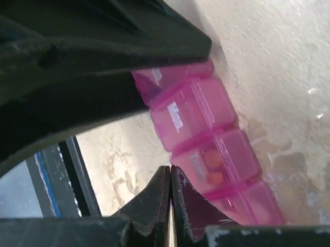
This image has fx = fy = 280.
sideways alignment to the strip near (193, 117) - 0.01 metres right
